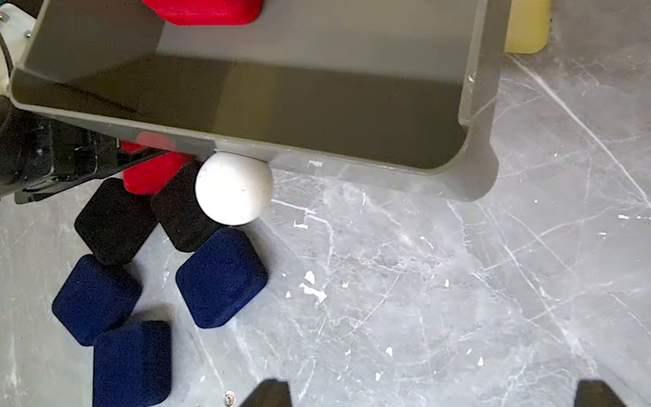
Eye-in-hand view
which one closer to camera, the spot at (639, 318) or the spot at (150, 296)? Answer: Pretty sure it's the spot at (639, 318).
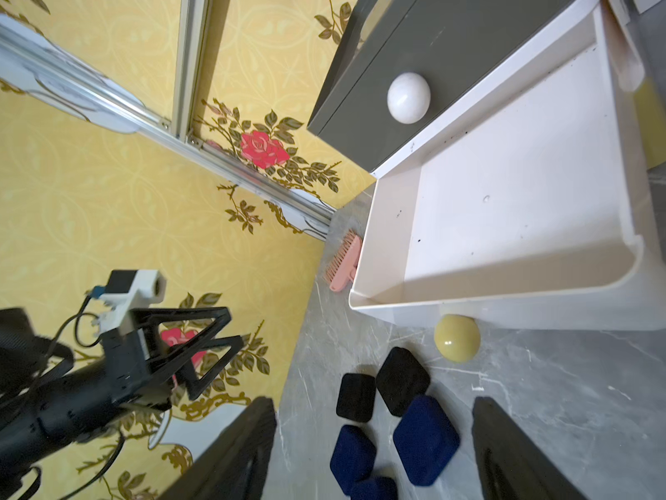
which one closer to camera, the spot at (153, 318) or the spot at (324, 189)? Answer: Pretty sure it's the spot at (153, 318).
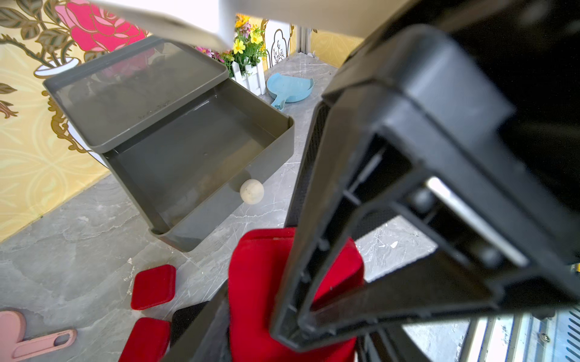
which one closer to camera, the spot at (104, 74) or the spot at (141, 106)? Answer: Pretty sure it's the spot at (141, 106).
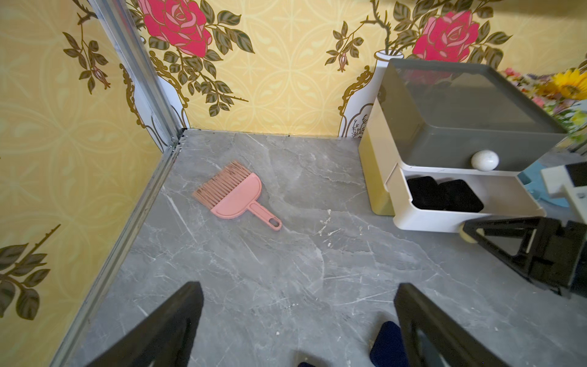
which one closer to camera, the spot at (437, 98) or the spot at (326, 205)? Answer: Pretty sure it's the spot at (437, 98).
